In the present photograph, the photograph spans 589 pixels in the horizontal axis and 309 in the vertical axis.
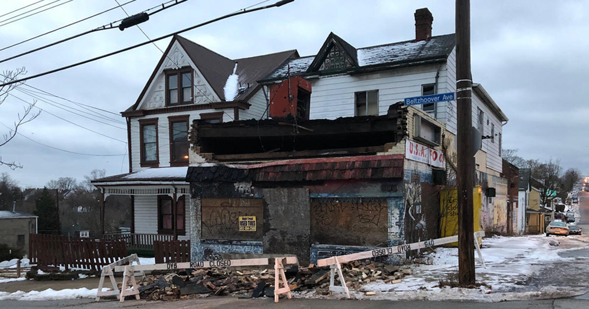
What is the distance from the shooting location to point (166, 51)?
2312 centimetres

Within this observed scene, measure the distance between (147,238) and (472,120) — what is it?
1644 cm

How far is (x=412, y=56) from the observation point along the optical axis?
17.6m

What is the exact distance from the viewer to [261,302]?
8172 mm

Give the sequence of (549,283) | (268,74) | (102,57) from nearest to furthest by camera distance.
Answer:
(549,283) → (102,57) → (268,74)

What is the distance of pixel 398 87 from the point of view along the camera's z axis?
17.7 m

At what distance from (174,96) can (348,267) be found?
51.6ft

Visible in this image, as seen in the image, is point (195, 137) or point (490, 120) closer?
point (195, 137)

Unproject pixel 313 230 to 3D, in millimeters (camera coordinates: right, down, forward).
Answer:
(524, 2049, 11906)

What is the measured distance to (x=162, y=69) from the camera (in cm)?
2308

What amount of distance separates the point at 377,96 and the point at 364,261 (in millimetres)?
8979

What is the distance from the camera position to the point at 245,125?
533 inches

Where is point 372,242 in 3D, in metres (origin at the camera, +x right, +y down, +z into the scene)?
(1.98, 2.24, 11.21)

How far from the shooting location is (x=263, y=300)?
8.35 meters

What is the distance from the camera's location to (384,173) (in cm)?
1093

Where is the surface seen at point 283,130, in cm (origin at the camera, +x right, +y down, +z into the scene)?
(-33, -72, 1302)

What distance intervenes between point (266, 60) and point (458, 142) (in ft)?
60.3

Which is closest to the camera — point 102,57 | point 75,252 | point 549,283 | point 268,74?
point 549,283

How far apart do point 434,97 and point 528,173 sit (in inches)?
1664

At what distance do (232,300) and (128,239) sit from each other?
623 inches

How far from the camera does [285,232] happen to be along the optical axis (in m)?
12.2

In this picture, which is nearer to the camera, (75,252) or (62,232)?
(75,252)
